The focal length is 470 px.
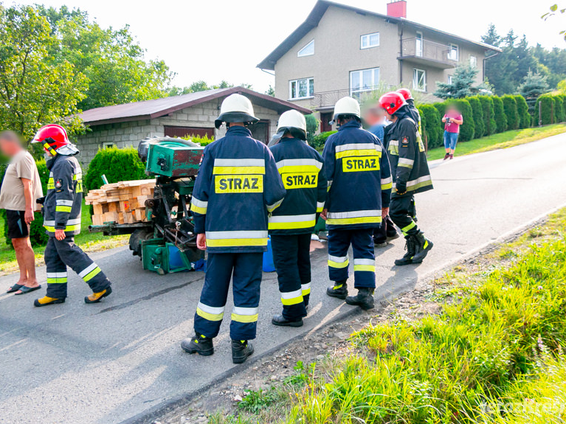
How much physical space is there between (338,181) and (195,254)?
246cm

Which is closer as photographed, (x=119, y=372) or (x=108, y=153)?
(x=119, y=372)

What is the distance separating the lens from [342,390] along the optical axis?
303 cm

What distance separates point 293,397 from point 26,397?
1925 mm

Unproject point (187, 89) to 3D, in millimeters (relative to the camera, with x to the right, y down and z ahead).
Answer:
(-12983, -16726, 64816)

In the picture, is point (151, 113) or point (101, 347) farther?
point (151, 113)

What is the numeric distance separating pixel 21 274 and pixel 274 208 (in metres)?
3.84

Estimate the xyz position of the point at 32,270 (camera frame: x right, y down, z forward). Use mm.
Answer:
(-3148, 741, 5987)

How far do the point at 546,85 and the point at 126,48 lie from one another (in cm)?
3597

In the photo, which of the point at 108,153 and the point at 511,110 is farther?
the point at 511,110

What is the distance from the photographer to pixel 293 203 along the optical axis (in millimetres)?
4440

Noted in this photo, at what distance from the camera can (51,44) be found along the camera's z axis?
16026 mm

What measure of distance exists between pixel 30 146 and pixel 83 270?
459 inches

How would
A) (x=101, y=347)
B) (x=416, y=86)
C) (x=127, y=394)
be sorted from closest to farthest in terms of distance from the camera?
(x=127, y=394)
(x=101, y=347)
(x=416, y=86)

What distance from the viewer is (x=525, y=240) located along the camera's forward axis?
6426 mm

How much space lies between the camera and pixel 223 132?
1778 centimetres

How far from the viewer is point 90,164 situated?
1257 centimetres

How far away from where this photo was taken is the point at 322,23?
34.5 meters

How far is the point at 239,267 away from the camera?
3.88m

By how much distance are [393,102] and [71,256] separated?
4344 millimetres

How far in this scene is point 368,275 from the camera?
4.79 meters

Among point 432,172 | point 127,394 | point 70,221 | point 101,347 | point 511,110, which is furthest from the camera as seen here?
point 511,110

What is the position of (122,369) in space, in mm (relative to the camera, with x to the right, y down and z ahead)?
(-1274, 1252, 3788)
